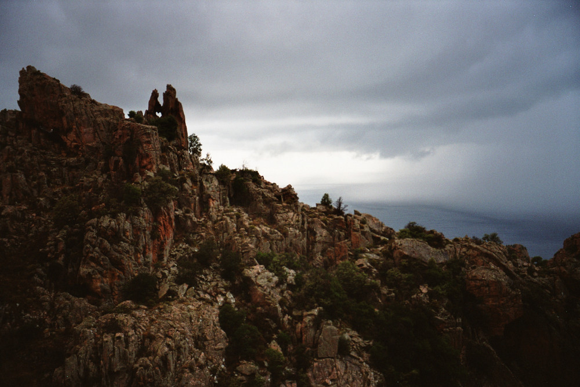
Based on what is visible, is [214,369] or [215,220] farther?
[215,220]

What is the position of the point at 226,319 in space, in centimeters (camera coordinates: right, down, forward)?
(-756, 1505, 3002)

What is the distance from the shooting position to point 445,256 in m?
48.3

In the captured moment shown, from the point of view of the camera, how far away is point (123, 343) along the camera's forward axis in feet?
73.7

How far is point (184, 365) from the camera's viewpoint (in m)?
24.3

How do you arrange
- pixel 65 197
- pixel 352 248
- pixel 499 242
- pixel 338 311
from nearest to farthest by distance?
pixel 65 197, pixel 338 311, pixel 352 248, pixel 499 242

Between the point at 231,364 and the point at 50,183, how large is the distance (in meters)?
31.6

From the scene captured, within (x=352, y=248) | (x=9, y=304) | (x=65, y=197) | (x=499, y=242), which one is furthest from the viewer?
(x=499, y=242)

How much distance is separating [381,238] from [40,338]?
54.3m

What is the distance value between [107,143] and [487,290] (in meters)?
64.2

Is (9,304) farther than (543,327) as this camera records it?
No

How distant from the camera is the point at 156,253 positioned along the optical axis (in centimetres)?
3247

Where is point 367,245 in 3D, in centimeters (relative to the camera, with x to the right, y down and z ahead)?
(1630, 1087, 5309)

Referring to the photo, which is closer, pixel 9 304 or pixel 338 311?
pixel 9 304

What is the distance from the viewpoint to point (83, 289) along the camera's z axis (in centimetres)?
2572

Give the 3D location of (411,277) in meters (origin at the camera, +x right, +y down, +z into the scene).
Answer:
(20.88, 14.35, 43.34)

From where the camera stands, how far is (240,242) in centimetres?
4009

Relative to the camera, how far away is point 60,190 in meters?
31.6

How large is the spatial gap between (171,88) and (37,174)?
86.7 feet

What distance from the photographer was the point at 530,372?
39.2 m

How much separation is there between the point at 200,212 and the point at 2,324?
2343 cm

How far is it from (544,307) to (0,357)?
227 ft

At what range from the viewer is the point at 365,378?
101 feet
